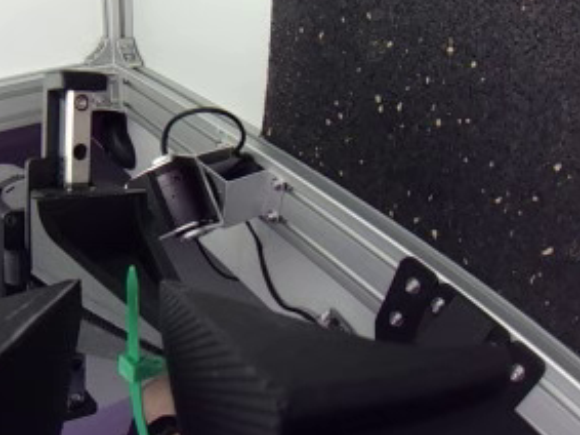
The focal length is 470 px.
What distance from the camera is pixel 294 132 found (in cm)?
48.3

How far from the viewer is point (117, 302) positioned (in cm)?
13.5

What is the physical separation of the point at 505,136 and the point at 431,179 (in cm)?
7.9

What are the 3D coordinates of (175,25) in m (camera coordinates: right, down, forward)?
(-0.150, -0.267, 0.597)

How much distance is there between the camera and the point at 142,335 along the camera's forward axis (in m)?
0.130

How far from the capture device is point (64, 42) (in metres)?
0.656

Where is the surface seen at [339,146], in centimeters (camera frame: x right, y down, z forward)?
(4.9, -6.5, 44.3)

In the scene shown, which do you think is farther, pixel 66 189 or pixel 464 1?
pixel 464 1

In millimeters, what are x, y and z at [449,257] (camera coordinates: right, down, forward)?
(140, 35, 384)

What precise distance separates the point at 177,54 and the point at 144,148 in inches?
7.48

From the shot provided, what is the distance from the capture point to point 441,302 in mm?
364

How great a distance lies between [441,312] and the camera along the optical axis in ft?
1.151

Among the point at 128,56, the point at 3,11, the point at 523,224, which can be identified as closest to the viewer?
the point at 523,224

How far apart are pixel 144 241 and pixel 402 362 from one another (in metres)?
0.141

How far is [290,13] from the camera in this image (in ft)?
1.401

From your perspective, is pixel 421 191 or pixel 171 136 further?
pixel 171 136

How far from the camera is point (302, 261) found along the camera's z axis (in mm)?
552

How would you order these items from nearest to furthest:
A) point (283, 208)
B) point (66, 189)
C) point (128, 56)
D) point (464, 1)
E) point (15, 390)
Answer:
point (15, 390), point (66, 189), point (464, 1), point (283, 208), point (128, 56)

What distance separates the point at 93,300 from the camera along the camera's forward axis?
0.141 meters

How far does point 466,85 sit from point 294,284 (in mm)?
332

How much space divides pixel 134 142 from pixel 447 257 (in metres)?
0.584

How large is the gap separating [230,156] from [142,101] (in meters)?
0.246

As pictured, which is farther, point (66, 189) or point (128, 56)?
point (128, 56)
